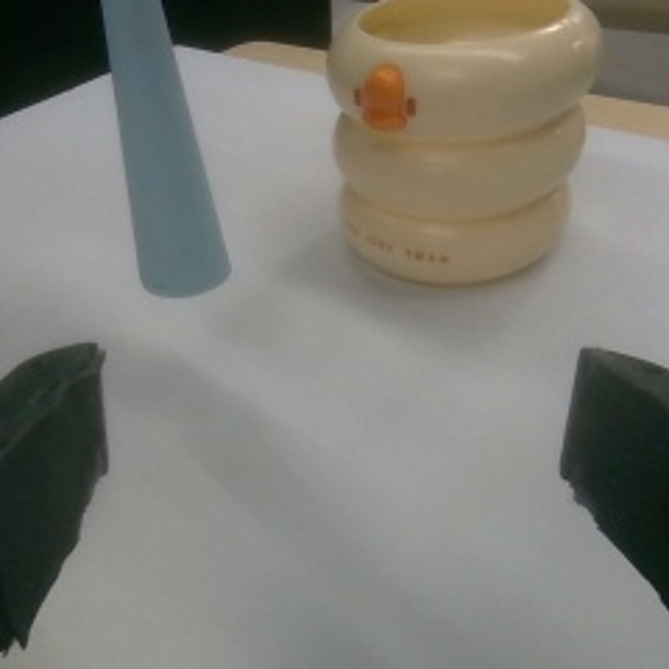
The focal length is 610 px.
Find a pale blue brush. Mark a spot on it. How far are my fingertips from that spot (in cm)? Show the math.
Where the fingertips would meet: at (326, 369), depth ~ 11.2 cm
Pale blue brush: at (174, 216), depth ~ 18.4 cm
Forward = object depth - fingertip depth = 18.4 - 11.2 = 7.2 cm
Right of the fingertips ~ -4.0 cm
Down from the fingertips ~ -4.2 cm
Distance = sqrt(forward**2 + right**2 + down**2) = sqrt(7.2**2 + (-4.0)**2 + (-4.2)**2) = 9.2 cm
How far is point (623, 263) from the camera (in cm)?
26.4
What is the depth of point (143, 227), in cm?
18.7
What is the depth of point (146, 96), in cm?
17.1
